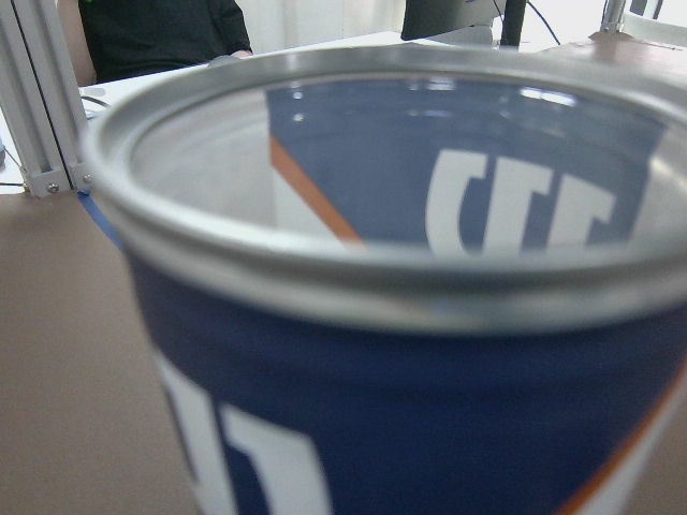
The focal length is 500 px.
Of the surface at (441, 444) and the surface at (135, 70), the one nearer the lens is the surface at (441, 444).
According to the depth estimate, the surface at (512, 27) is 102.5 centimeters from the camera.
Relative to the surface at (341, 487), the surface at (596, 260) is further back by 2.5 centimeters.
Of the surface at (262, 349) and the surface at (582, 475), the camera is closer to the surface at (262, 349).
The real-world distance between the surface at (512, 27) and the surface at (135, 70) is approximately 99.8 centimeters.
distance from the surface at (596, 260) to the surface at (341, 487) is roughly 9.5 centimeters
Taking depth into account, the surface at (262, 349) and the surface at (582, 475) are 10.5 centimeters apart.
